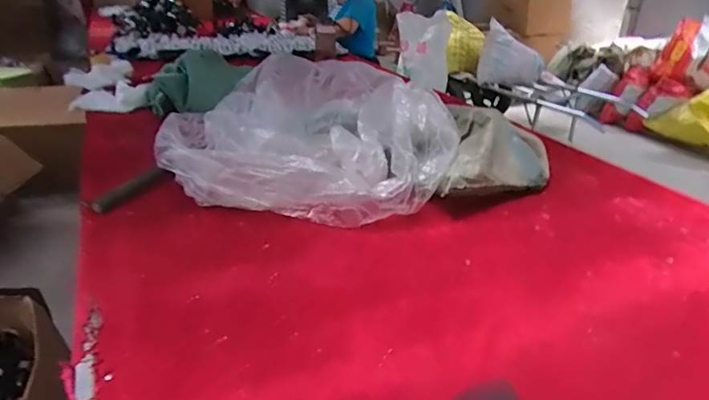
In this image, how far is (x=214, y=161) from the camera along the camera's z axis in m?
0.99

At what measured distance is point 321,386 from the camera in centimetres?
62.8

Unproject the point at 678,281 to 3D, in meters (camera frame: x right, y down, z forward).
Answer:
(0.537, 0.135, 0.870)

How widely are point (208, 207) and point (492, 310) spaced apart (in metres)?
0.60

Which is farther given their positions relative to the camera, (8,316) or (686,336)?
(8,316)

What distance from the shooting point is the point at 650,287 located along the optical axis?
2.771ft

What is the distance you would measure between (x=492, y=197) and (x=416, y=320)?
449 mm

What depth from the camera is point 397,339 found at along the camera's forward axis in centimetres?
70.8

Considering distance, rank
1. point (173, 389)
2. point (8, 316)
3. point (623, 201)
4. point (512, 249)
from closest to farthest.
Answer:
point (173, 389), point (512, 249), point (623, 201), point (8, 316)

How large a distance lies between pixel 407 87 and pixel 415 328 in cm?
55.8

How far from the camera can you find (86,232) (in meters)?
0.95

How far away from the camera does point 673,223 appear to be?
1076 mm

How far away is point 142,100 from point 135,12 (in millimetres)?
1310

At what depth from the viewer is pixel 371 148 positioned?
1.12 meters

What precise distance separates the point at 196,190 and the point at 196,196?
14 millimetres

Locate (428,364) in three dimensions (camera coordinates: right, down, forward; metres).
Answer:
(0.095, 0.210, 0.673)

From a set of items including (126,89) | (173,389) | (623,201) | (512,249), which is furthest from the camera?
(126,89)

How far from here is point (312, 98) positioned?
1252mm

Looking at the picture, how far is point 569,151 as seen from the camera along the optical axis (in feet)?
4.82

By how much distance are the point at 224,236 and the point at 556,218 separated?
65.9 cm

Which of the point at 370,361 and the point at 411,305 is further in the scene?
the point at 411,305

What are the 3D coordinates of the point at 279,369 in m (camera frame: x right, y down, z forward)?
(-0.092, 0.209, 0.646)

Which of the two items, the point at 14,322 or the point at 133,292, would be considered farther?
the point at 14,322
